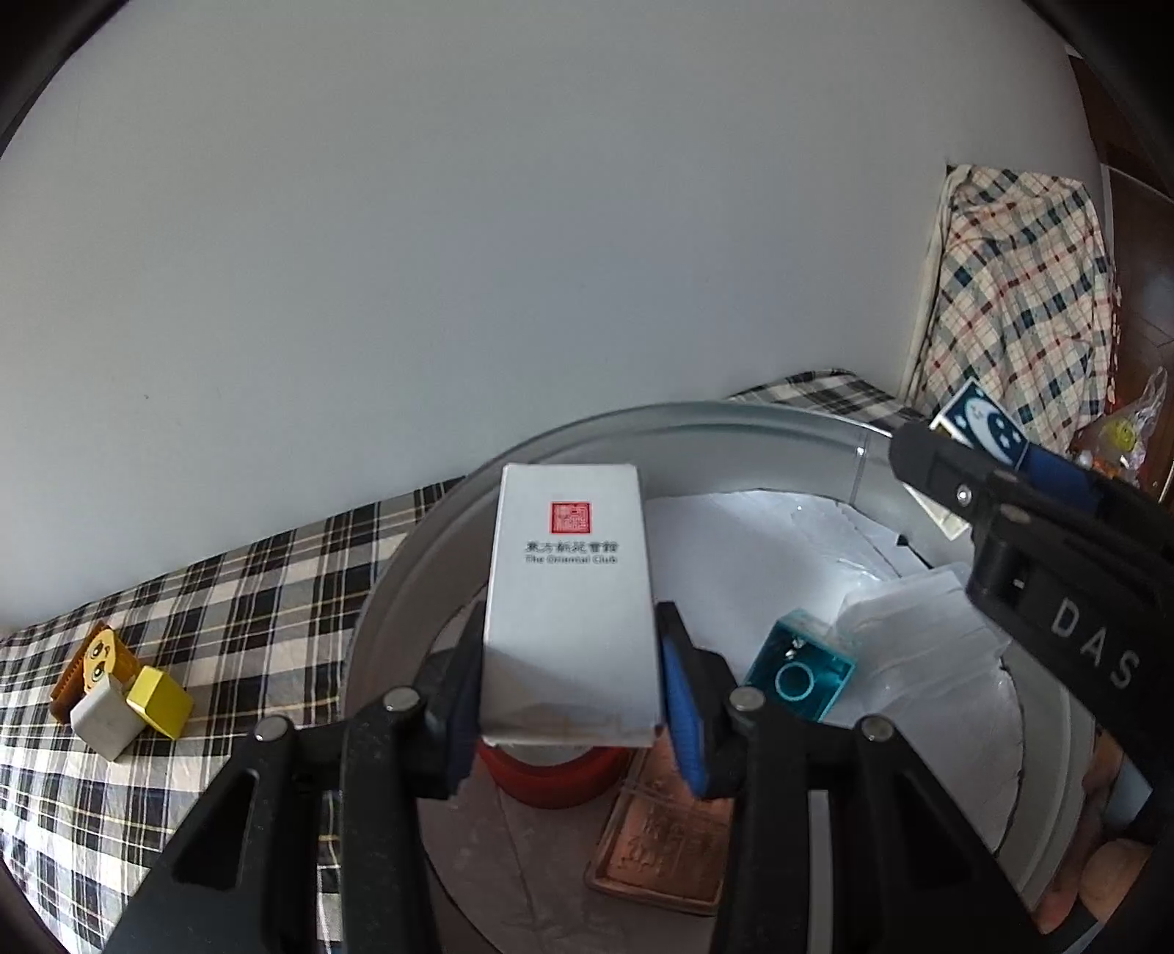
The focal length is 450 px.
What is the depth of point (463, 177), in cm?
22.0
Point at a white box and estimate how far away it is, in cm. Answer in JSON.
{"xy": [572, 657], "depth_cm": 9.5}
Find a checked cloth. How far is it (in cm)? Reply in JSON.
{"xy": [250, 627], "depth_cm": 20.9}
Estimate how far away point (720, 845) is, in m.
0.097
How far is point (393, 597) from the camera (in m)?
0.145
